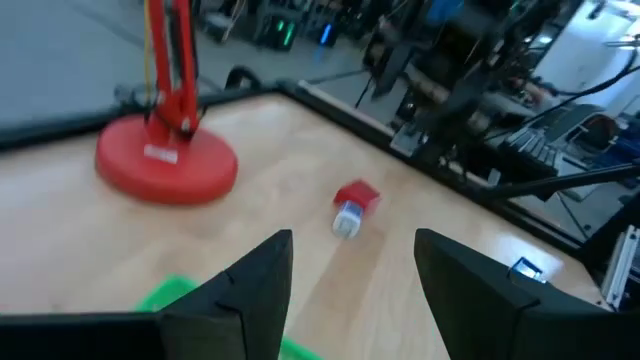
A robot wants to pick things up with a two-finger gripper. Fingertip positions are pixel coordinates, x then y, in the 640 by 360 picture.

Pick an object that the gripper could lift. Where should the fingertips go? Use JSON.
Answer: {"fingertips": [[328, 195], [370, 223]]}

